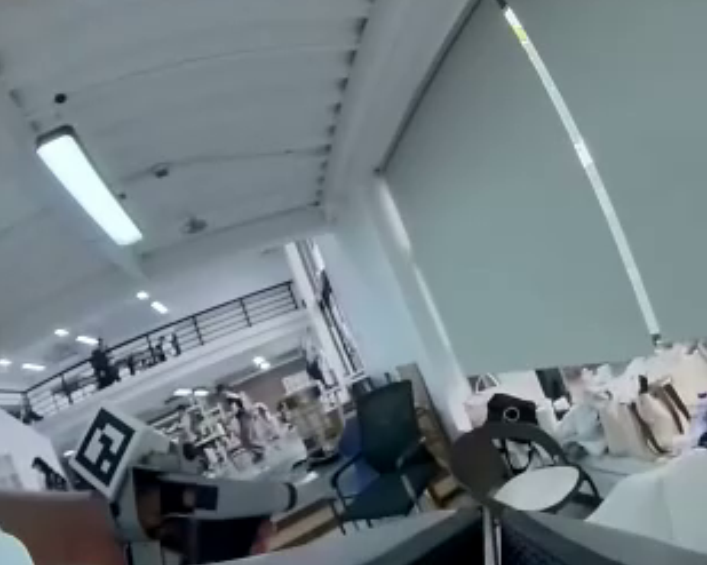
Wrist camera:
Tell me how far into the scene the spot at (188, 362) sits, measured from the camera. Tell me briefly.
From where the picture was taken, the spot at (188, 362) is about 196.3 inches away.
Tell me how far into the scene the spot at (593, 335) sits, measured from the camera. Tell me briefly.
From where the picture was taken, the spot at (593, 335) is about 46.3 inches away.
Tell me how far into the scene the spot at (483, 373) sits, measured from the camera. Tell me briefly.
From where the picture was taken, the spot at (483, 373) is about 84.4 inches away.
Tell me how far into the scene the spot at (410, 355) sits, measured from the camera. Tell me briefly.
From where the picture was taken, the spot at (410, 355) is about 109.9 inches away.
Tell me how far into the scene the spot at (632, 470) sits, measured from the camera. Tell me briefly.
From where the picture was taken, the spot at (632, 470) is about 33.5 inches away.
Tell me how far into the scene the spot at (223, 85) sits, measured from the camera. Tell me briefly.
From where the picture was taken, the spot at (223, 85) is about 78.2 inches away.
